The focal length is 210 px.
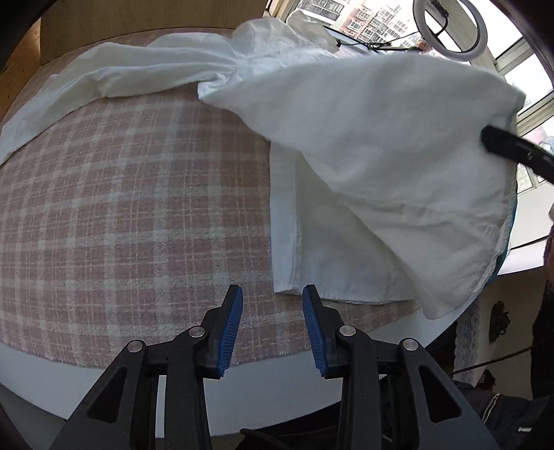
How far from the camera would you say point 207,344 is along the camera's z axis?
0.073 metres

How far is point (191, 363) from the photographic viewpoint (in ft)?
0.195

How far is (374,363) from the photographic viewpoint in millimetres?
57

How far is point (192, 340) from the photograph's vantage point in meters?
0.072

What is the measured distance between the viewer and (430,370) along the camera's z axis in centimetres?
4.9

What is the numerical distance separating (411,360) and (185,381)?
8.0 centimetres

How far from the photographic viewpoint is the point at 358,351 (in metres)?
0.064

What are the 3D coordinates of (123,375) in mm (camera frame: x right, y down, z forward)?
(-55, 53, 50)

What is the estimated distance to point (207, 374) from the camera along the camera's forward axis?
0.210ft

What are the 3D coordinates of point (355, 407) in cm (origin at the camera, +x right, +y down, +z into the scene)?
(2.3, 4.9, 4.1)

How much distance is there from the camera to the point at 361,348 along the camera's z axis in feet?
0.216

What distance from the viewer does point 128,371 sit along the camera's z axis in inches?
1.99

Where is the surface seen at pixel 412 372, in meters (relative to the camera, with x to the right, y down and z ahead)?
(0.048, 0.049, 0.050)
